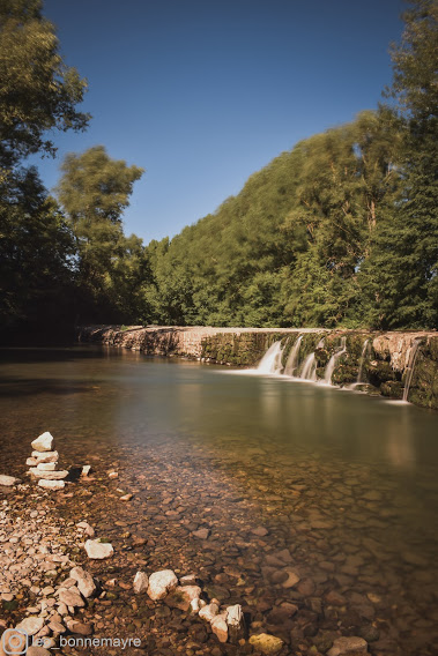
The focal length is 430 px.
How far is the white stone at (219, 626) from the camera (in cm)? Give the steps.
Edge pixels: (217, 614), (222, 643)
Real span ≈ 15.4 cm
Apparent span = √((222 - 217)² + (643 - 614)²) = 29 px
Depth = focal length × real span / apparent span = 430 × 15.4 / 29 = 228.3 cm
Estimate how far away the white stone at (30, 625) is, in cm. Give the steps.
Edge pixels: (15, 626), (43, 626)
Real span ≈ 13.9 cm
Apparent span = 43 - 15 = 28 px
Depth = focal length × real span / apparent span = 430 × 13.9 / 28 = 213.5 cm
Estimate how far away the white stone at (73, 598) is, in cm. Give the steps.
Edge pixels: (58, 599), (83, 599)
Real span ≈ 13.5 cm
Apparent span = 83 - 58 = 25 px
Depth = focal length × real span / apparent span = 430 × 13.5 / 25 = 232.2 cm
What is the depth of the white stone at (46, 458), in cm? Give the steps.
Edge pixels: (32, 456), (58, 456)
Real span ≈ 30.4 cm
Apparent span = 58 - 32 = 26 px
Depth = focal length × real span / apparent span = 430 × 30.4 / 26 = 502.8 cm
